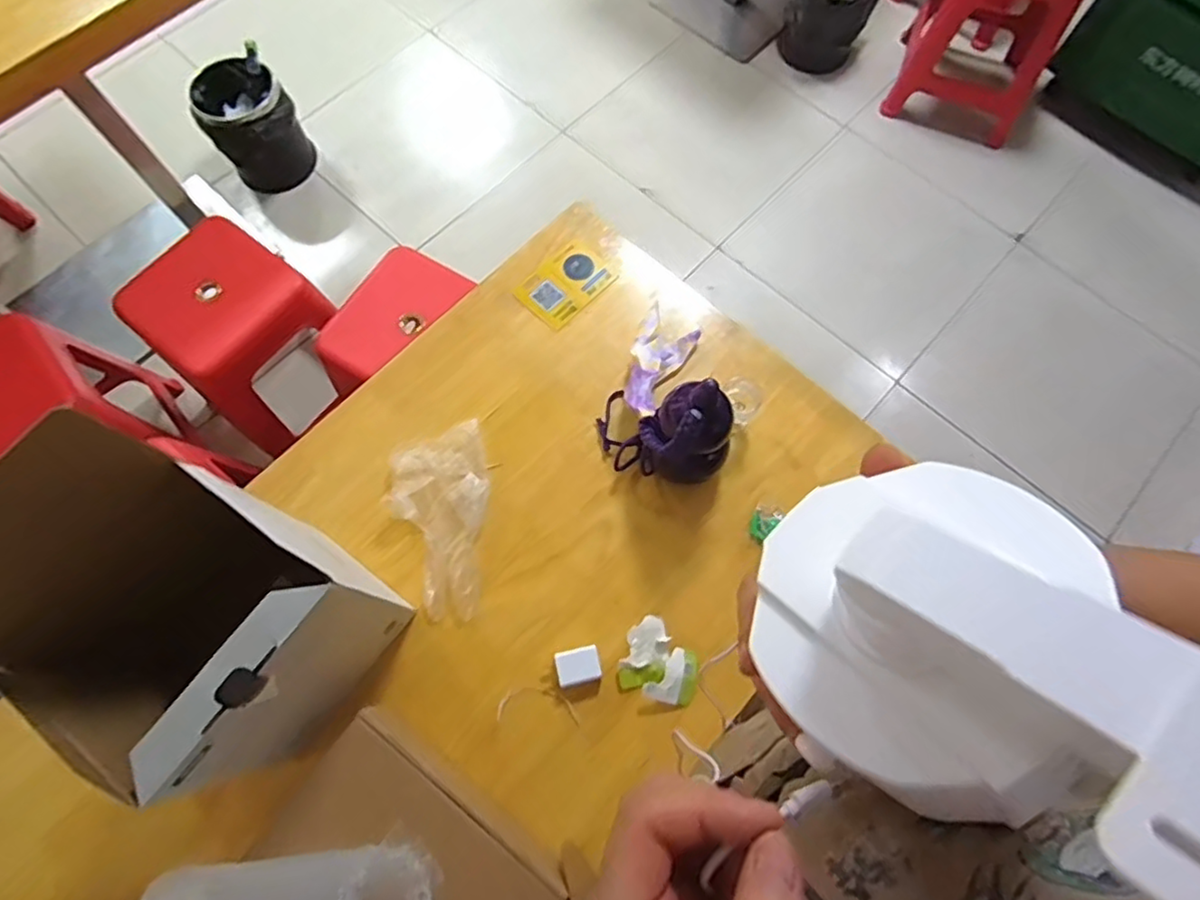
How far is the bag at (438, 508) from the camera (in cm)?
74.3
